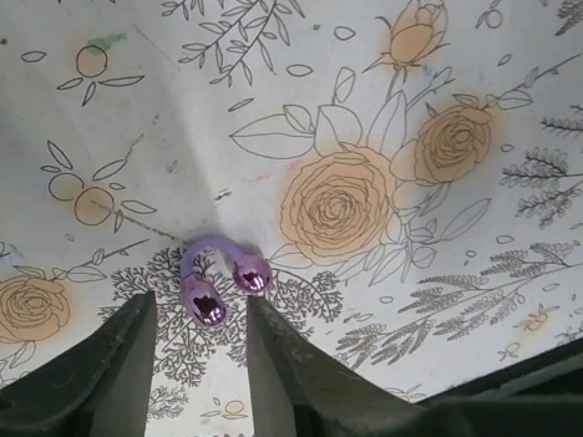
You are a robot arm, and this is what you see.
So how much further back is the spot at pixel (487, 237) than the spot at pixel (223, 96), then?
Around 2.2 inches.
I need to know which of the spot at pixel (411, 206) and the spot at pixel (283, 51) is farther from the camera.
The spot at pixel (411, 206).
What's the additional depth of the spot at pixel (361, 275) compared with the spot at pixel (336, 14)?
Around 1.8 inches.
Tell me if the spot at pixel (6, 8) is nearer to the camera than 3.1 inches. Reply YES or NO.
NO.
